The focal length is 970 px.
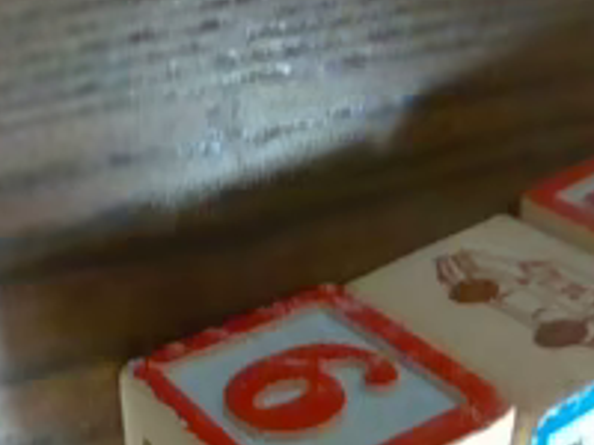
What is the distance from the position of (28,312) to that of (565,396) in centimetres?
5.5

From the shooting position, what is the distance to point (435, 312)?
4.50 inches

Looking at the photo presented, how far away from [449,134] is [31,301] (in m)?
0.056

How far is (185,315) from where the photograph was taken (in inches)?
4.17

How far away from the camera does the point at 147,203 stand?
97mm

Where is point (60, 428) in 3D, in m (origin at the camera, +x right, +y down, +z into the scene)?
(-0.025, 0.022, 0.100)

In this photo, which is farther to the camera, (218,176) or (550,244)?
(550,244)

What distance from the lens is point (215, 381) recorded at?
0.099 metres

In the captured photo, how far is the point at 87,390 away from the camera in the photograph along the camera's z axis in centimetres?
10.1

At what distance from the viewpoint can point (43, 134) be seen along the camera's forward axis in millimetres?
87

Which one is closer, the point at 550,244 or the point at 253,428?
the point at 253,428

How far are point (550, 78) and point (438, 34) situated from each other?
0.074 feet

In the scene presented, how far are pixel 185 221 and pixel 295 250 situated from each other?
1.7 centimetres

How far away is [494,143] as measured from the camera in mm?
128

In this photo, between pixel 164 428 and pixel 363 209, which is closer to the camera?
pixel 164 428

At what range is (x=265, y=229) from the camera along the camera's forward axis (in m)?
0.109

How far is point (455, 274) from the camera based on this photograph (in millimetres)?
122

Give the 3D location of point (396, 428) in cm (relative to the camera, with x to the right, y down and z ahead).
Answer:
(0.9, 2.0, 9.4)

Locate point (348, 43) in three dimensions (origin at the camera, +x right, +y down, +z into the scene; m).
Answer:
(0.005, -0.019, 0.107)
